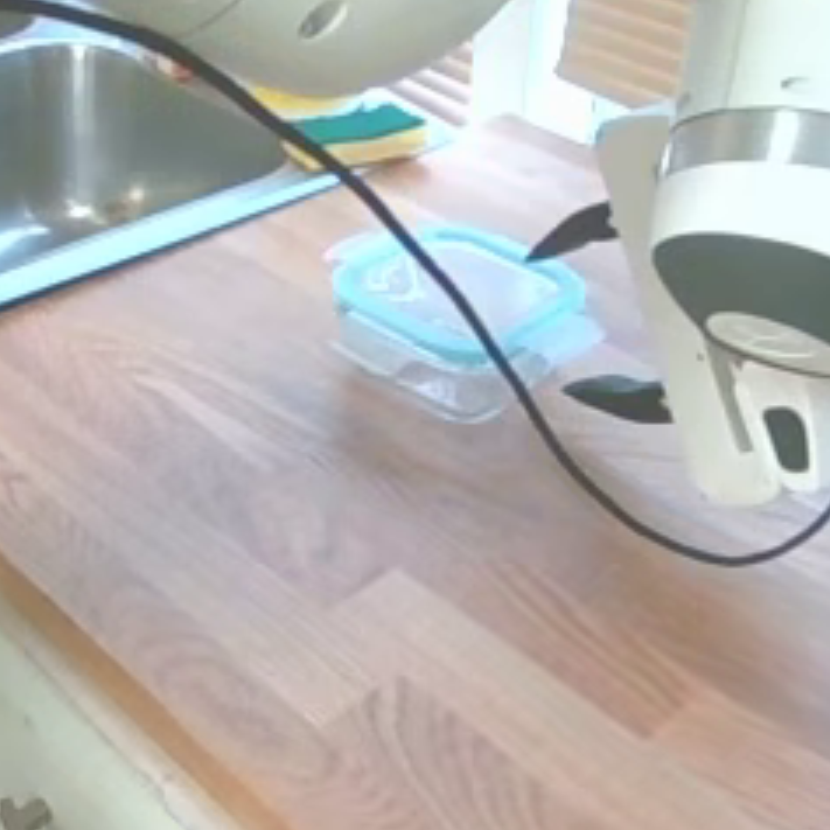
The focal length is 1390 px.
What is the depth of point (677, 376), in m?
0.666
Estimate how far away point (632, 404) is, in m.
0.716
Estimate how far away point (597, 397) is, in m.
0.743
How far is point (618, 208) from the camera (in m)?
0.678
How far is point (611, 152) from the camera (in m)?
0.672
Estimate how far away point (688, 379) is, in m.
0.660
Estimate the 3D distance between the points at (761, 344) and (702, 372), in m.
0.164
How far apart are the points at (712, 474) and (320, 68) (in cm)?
41.1
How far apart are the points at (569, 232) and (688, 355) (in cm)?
10.4
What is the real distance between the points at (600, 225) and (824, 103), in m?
0.250
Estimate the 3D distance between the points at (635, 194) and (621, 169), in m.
0.014
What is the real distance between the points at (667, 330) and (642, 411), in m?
0.061
